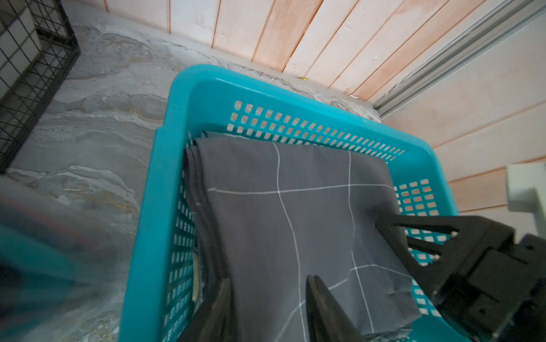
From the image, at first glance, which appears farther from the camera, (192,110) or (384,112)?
(384,112)

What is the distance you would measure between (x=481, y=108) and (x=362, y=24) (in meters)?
0.249

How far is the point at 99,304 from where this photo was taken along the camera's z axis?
0.160 metres

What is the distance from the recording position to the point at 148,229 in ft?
0.345

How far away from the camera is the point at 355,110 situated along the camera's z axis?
40.7cm

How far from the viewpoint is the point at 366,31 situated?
312 mm

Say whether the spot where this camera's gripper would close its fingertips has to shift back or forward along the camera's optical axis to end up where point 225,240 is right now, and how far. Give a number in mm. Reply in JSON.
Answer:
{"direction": "forward", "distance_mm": 37}

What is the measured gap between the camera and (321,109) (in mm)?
188

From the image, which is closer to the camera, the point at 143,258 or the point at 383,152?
the point at 143,258

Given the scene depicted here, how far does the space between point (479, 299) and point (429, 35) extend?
1.267ft

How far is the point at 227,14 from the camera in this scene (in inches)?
10.77

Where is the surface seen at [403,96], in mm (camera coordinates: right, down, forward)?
(292, -157, 416)

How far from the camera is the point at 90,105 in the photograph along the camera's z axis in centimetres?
20.3

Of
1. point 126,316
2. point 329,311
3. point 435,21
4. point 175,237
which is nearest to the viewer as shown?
point 329,311

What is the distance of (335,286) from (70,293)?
0.225 m

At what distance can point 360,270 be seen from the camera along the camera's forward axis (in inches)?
7.71

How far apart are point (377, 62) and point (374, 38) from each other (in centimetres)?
5.6

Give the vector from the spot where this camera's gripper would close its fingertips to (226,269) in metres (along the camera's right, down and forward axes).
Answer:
(-0.029, 0.010, 0.033)

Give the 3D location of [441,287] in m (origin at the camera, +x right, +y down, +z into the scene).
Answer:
(0.124, 0.076, 0.136)

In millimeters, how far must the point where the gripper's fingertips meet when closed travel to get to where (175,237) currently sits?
67

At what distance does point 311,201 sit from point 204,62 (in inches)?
9.66

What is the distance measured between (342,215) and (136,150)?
0.231 m

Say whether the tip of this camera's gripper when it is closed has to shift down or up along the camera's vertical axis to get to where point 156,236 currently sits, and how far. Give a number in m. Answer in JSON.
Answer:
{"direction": "up", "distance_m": 0.018}

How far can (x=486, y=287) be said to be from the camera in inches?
4.75

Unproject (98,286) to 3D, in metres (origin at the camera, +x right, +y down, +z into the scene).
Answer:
(-0.146, 0.091, 0.164)

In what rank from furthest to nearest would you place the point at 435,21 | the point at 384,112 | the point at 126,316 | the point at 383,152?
the point at 384,112, the point at 435,21, the point at 383,152, the point at 126,316

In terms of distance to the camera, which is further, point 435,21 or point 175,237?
point 435,21
